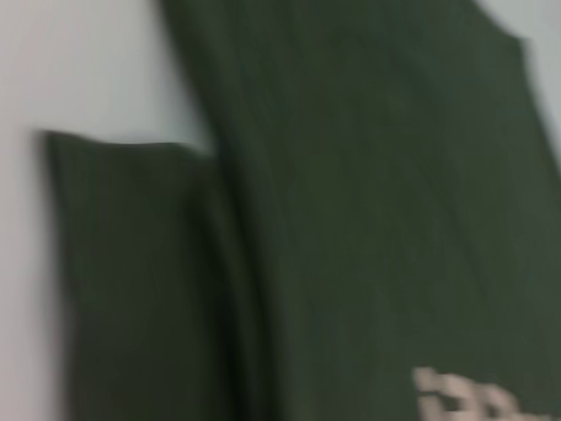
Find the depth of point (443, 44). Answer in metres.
Approx. 0.651 m
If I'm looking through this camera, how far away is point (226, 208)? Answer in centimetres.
Approx. 31.5 cm
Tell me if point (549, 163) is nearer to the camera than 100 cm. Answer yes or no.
Yes
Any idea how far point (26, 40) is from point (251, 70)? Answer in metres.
Approx. 0.136 m
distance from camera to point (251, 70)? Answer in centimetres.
Approx. 40.5 cm
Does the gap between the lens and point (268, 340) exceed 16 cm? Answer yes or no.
Yes
